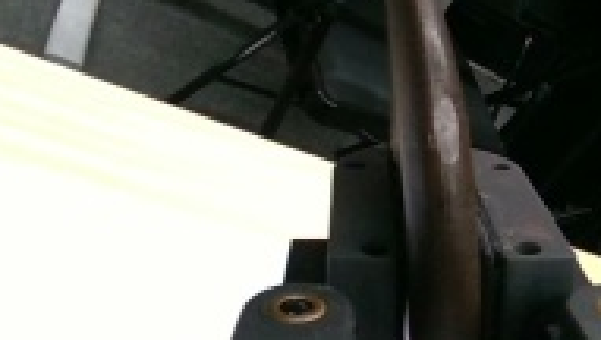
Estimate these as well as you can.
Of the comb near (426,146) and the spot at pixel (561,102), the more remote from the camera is the spot at pixel (561,102).
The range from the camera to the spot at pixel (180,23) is 166.5 cm.
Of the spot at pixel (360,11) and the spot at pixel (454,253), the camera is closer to the spot at pixel (454,253).
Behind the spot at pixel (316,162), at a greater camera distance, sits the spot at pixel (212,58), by 121.1 cm.
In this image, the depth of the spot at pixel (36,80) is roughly 34.5 cm.
